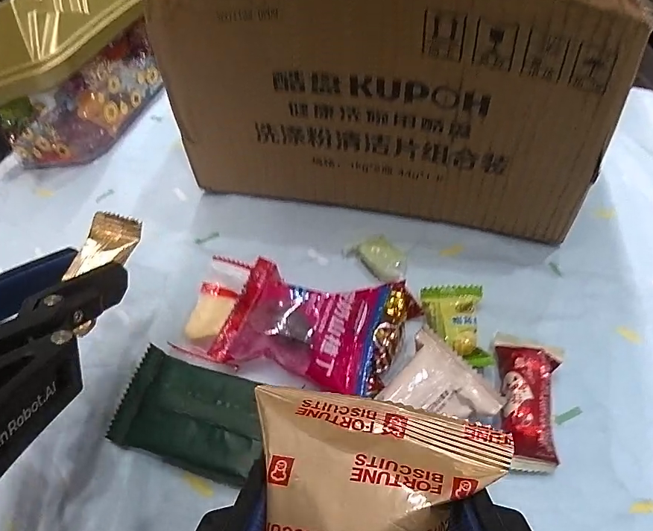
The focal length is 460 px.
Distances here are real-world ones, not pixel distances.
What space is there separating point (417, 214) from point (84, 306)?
0.608 feet

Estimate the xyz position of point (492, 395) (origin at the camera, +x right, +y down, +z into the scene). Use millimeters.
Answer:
(72, 55, 184)

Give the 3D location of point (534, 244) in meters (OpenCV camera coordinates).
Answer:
(0.121, -0.015, 0.252)

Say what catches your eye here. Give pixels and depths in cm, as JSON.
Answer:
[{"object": "tan biscuit pack", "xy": [367, 505], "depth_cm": 8.8}, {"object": "red candy", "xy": [527, 404], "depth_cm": 17.7}, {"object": "small pale green sweet", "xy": [382, 255], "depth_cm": 24.5}, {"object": "open cardboard box", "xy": [400, 110], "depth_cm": 21.0}, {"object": "pink-red bag", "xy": [311, 337], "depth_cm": 19.8}, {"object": "green-yellow candy", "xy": [456, 318], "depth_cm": 21.0}]

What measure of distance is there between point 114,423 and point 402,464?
16.6 centimetres

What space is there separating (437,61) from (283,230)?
0.134m

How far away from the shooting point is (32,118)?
1.022ft

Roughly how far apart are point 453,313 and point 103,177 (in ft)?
0.922

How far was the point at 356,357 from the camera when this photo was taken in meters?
0.198

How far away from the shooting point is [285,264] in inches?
10.08

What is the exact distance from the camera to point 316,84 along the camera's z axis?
0.210 metres

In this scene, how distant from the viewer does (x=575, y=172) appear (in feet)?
0.667

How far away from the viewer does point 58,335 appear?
0.385ft

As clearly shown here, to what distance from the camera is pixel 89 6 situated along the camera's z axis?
0.299 m

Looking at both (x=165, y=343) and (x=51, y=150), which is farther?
(x=51, y=150)

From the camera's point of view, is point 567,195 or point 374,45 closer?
point 374,45

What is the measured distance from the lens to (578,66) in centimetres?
16.0

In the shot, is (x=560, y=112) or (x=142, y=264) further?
(x=142, y=264)
